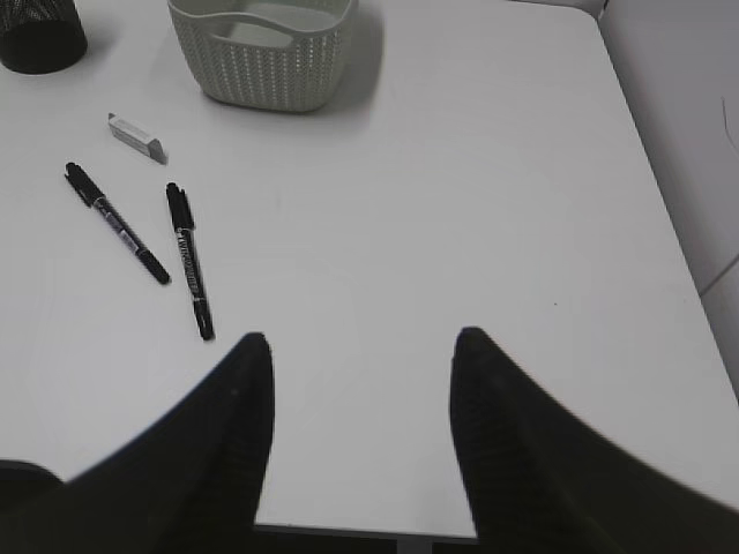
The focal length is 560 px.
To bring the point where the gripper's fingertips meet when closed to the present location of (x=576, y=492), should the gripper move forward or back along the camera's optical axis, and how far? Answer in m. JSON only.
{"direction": "back", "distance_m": 0.056}

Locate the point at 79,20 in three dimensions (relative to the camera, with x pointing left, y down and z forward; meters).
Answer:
(0.265, -0.213, 0.516)

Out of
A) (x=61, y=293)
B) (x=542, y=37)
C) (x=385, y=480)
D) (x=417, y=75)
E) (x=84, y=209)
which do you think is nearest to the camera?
(x=385, y=480)

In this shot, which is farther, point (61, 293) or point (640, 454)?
point (61, 293)

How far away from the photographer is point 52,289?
38.1 cm

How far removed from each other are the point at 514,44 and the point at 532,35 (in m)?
0.03

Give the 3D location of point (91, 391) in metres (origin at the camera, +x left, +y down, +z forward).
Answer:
(0.167, 0.081, 0.341)

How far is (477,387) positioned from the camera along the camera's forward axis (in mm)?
100

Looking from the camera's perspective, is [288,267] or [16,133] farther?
[16,133]

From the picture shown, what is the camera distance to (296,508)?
1.024ft

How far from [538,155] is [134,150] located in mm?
342

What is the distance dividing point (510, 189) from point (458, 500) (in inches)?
9.99

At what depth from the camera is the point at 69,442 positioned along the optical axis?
32.3cm

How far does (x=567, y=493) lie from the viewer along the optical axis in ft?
0.21

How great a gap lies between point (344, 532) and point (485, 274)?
0.658 ft

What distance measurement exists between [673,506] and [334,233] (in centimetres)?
37.4

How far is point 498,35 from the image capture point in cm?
60.6

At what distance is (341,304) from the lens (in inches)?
15.42

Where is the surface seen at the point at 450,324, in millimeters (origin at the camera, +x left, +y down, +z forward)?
(-54, 47, 389)

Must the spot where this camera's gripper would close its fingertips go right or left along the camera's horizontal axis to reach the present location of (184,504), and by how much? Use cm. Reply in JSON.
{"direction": "left", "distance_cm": 2.0}

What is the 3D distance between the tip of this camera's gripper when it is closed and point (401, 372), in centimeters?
24.9

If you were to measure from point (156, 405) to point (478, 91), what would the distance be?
396mm

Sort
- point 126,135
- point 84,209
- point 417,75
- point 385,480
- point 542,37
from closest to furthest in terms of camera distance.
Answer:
point 385,480
point 84,209
point 126,135
point 417,75
point 542,37

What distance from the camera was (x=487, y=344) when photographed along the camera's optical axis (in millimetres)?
109

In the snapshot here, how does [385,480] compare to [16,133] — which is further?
[16,133]

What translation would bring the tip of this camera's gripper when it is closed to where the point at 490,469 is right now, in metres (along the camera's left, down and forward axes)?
(-0.021, 0.010, -0.027)

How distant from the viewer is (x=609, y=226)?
45.6 cm
